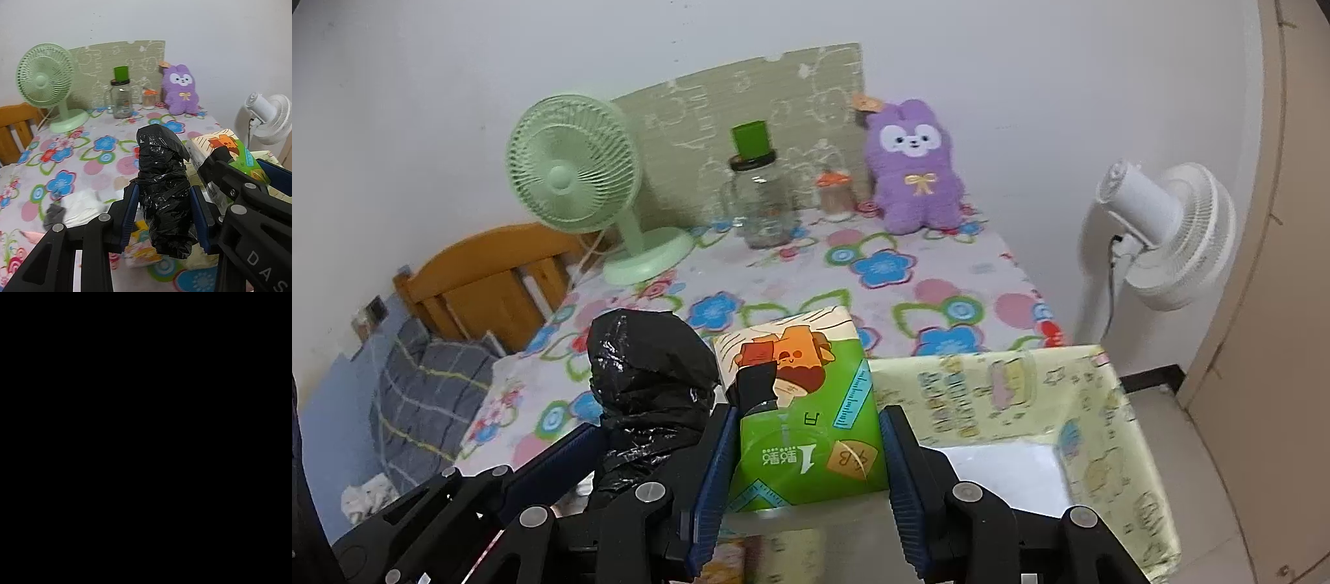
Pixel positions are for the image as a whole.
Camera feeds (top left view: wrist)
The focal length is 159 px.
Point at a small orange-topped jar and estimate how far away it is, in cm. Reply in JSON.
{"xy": [150, 98], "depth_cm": 59.2}
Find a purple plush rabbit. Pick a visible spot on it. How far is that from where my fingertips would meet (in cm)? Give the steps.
Where the fingertips would meet: pixel (162, 188), depth ≈ 13.1 cm
Purple plush rabbit: pixel (180, 90), depth ≈ 57.0 cm
Ahead = object depth − fingertip depth = 57.0 − 13.1 = 43.9 cm
Right of the fingertips ≈ 6.8 cm
Down from the fingertips ≈ -24.6 cm
Distance = √(ahead² + right² + down²) = √(43.9² + 6.8² + (-24.6)²) = 50.8 cm
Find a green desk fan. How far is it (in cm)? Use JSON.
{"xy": [45, 83], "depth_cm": 34.2}
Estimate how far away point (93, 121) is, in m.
0.56
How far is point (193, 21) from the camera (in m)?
0.51
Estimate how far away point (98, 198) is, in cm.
29.1
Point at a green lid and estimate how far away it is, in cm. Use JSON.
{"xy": [121, 73], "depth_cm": 48.1}
